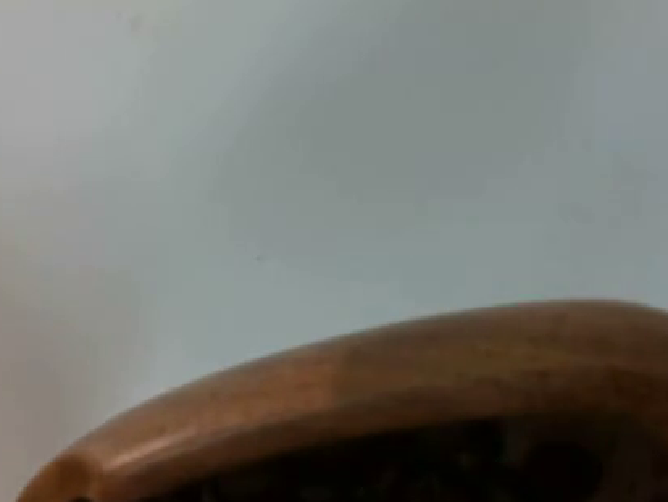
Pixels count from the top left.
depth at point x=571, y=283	0.36m
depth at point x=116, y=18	0.37m
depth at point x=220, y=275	0.36m
